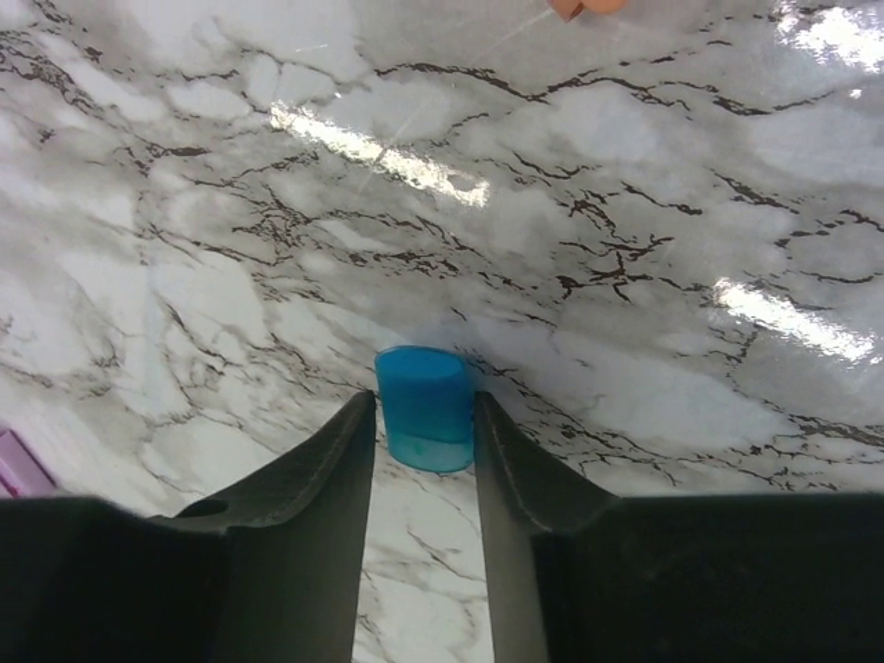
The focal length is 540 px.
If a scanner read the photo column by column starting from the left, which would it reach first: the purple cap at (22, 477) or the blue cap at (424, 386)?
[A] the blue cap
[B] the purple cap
B
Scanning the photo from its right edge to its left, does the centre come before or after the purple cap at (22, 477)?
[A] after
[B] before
B
